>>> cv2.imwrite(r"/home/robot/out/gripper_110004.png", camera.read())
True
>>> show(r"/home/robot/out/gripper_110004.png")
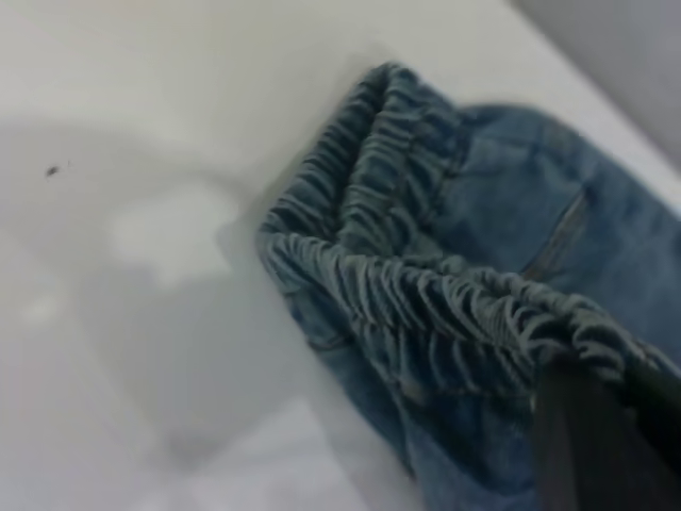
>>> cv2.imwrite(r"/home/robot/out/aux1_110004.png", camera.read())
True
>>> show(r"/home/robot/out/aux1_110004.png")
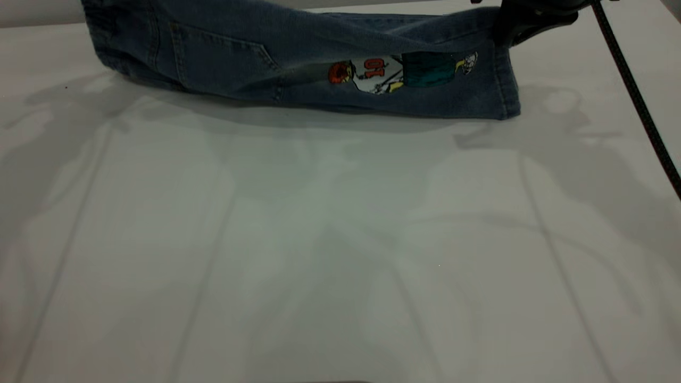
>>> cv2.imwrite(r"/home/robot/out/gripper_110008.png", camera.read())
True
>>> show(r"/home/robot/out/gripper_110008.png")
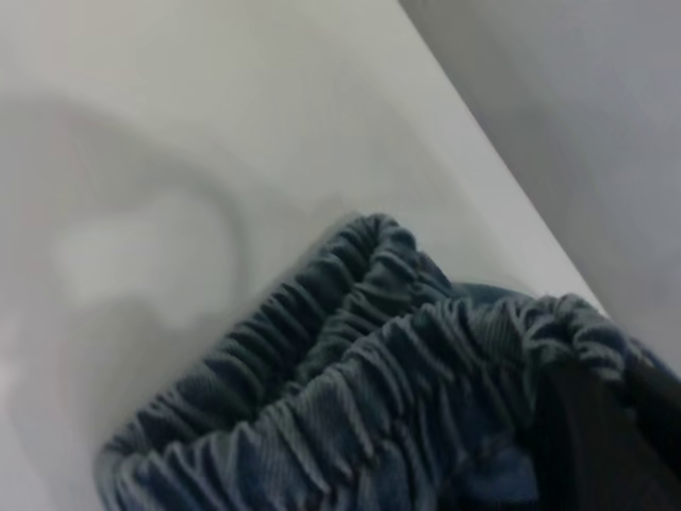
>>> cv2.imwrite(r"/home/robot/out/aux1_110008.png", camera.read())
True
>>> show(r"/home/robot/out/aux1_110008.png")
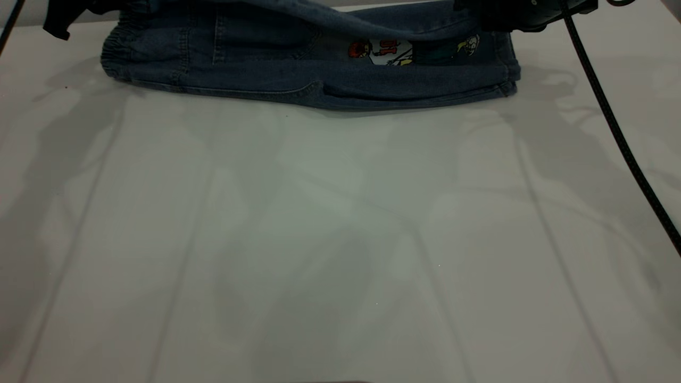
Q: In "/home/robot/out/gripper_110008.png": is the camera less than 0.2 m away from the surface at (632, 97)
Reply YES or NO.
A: NO
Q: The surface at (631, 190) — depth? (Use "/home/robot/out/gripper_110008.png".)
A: Approximately 0.367 m.
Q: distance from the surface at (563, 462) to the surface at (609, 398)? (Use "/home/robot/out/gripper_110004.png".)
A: approx 0.021 m
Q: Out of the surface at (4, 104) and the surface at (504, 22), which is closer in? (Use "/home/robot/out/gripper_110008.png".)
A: It looks like the surface at (4, 104) is nearer.
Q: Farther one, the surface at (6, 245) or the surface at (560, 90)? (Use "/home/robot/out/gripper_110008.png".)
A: Farther: the surface at (560, 90)
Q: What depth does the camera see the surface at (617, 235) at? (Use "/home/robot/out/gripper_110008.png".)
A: Looks like 0.388 m.
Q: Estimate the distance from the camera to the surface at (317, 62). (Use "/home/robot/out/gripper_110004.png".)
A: Depth: 0.302 m.
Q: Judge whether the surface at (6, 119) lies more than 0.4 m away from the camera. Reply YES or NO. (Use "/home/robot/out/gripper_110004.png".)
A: NO
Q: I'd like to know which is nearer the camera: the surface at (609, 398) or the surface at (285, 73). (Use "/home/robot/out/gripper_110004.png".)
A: Going with the surface at (609, 398).
